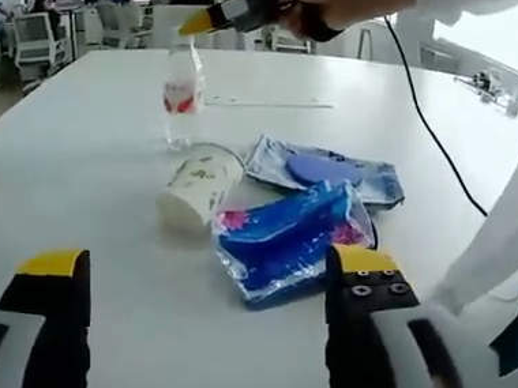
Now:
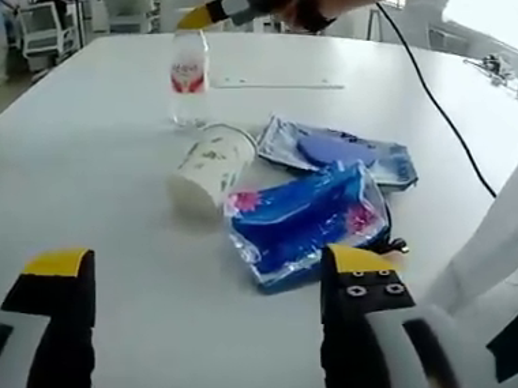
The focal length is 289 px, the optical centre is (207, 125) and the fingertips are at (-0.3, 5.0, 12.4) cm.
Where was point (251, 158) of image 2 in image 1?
[239, 177]
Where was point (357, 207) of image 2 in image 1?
[344, 225]
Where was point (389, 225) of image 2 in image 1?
[375, 243]
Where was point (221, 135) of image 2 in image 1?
[210, 154]
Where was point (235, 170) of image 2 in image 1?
[223, 189]
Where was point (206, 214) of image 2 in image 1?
[194, 232]
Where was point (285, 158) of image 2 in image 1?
[273, 177]
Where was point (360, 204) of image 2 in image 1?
[346, 223]
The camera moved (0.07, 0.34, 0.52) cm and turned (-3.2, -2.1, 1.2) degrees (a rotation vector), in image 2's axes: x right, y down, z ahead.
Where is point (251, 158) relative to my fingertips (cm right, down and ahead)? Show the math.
Match in image 1: (239, 177)
Lens distortion: small
With the camera's turn undone = (239, 177) rotated by (3.2, 2.1, -1.2) degrees = (250, 160)
Shift in y = 160 − 158 = 2 px, too small to triangulate
Estimated depth ≈ 29.3 cm
Right of the camera = (x − centre x) × depth ÷ focal length = (251 − 207) × 29.3 ÷ 289 = 4.5 cm
Down from the camera = (y − centre y) × depth ÷ focal length = (158 − 125) × 29.3 ÷ 289 = 3.3 cm
From the fingertips = (right, down, depth) − fingertips = (4.5, 3.3, 29.3) − (-0.3, 5.0, 12.4) = (4.8, -1.7, 16.9) cm
Between the fingers? no
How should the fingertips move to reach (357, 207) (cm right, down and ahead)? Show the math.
Match in image 1: (344, 225)
Lens distortion: too large to triangulate
Estimated depth ≈ 23.3 cm
Right of the camera ≈ 13.9 cm
Down from the camera ≈ 7.6 cm
From the fingertips = (right, down, depth) − fingertips = (13.9, 7.6, 23.3) − (-0.3, 5.0, 12.4) = (14.2, 2.6, 10.9) cm
Between the fingers? no
